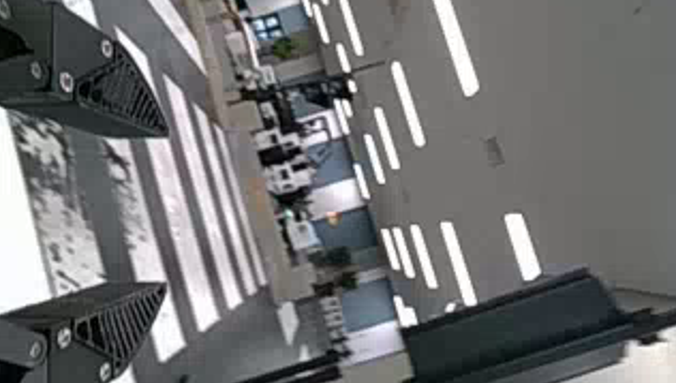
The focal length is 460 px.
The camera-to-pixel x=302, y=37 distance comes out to 12.6 m.
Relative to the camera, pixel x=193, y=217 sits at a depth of 3.8 m.
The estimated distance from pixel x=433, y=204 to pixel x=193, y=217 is 3.9 m.
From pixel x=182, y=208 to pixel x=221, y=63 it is 4.5 m.
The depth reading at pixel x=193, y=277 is 3.2 m.
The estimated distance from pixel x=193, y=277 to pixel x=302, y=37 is 10.5 m.
